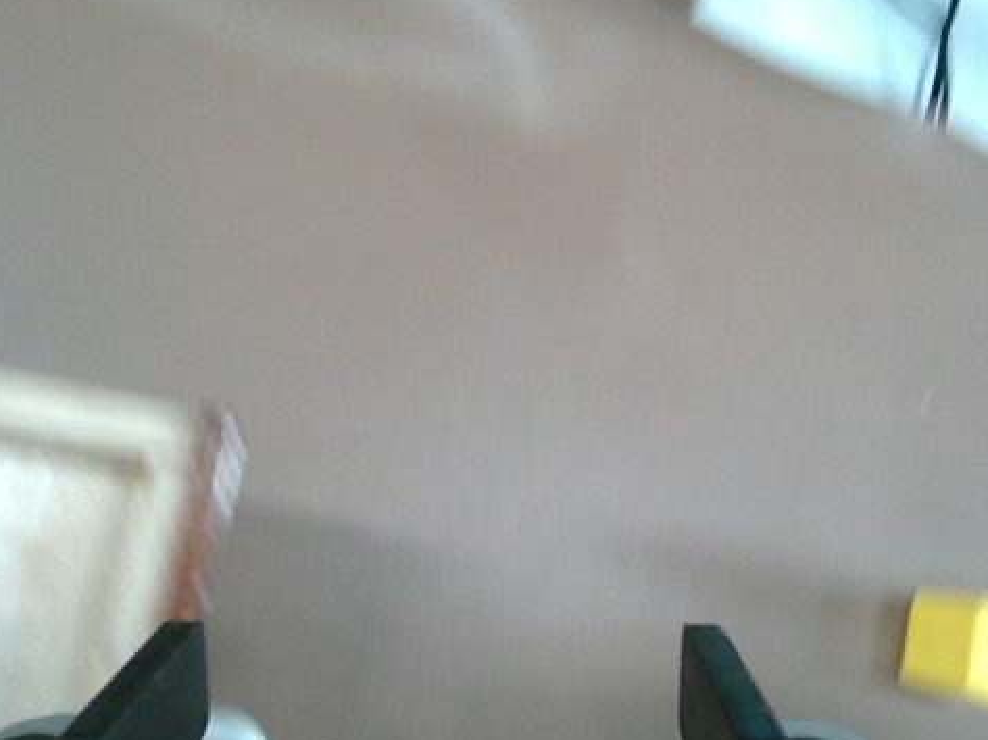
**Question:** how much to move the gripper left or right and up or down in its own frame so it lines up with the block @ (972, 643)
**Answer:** Right: 272mm, then down: 116mm.

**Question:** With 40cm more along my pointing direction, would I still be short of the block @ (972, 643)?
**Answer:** No.

